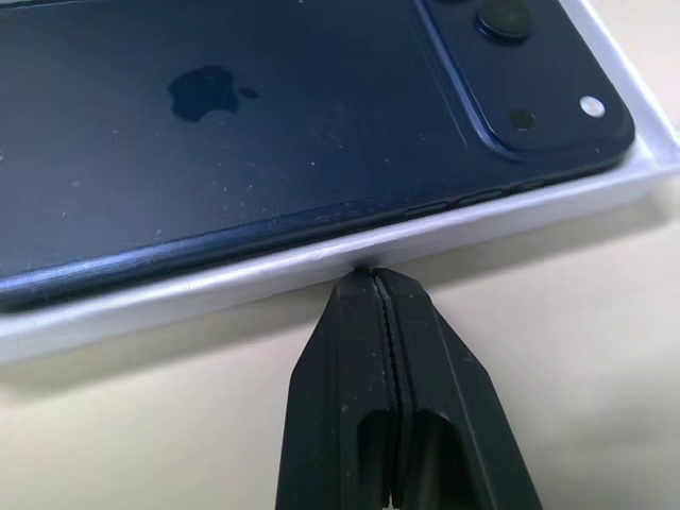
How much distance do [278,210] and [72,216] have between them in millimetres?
41

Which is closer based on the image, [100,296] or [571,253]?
[100,296]

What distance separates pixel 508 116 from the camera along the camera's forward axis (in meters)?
0.098

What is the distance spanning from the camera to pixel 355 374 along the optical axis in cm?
6.1

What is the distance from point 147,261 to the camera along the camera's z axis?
8.0cm

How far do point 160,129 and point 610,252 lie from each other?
0.384 feet

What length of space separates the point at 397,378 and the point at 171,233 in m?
0.051

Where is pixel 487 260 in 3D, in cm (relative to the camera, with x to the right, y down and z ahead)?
(3.8, 0.2, 10.4)

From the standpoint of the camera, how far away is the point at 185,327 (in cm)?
9.8

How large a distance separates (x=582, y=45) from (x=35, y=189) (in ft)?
0.446

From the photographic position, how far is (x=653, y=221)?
4.44 inches

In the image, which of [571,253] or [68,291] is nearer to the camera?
[68,291]

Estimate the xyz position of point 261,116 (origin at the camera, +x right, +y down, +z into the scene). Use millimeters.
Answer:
(-16, -31, 94)

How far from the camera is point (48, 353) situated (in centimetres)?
8.8

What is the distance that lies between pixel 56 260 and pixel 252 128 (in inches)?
1.86

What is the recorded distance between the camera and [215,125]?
9.2 centimetres

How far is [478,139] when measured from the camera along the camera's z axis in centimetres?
9.6

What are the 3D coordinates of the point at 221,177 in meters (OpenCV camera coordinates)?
(-0.023, -0.016, 0.087)

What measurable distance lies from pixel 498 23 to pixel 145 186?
95mm

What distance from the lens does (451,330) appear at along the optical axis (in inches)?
2.83
